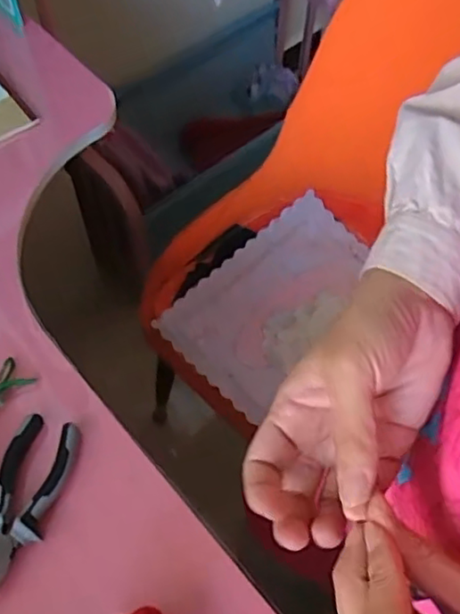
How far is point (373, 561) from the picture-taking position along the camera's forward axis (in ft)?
0.839

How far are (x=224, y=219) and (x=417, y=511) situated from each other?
2.392 feet

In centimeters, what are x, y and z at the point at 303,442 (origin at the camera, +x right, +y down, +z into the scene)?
(3.7, 7.0, 32.0)

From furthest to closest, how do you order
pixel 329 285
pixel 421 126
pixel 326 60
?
pixel 329 285 > pixel 326 60 > pixel 421 126

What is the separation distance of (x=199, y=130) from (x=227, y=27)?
10.32 inches

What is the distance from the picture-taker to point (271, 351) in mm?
922

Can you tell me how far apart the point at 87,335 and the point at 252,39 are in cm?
87.7

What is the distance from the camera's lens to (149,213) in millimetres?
1287

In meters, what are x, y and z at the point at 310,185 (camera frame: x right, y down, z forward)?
(0.128, -0.193, 1.016)

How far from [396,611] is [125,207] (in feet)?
3.600

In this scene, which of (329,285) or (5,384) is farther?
(329,285)

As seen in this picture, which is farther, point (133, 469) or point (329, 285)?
point (329, 285)

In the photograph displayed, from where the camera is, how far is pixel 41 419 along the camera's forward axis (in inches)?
21.73

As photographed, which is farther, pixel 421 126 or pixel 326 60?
pixel 326 60

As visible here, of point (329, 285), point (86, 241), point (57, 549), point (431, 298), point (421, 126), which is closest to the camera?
point (431, 298)

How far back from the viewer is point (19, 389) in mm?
566

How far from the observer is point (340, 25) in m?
0.867

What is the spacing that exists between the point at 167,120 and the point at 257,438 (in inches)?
56.37

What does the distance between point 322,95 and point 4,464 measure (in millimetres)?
679

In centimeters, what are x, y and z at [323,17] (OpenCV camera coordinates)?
(23.9, -74.3, 165.1)

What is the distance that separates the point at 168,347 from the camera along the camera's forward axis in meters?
0.961

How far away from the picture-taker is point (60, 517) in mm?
511

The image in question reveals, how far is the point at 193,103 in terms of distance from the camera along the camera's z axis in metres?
1.644
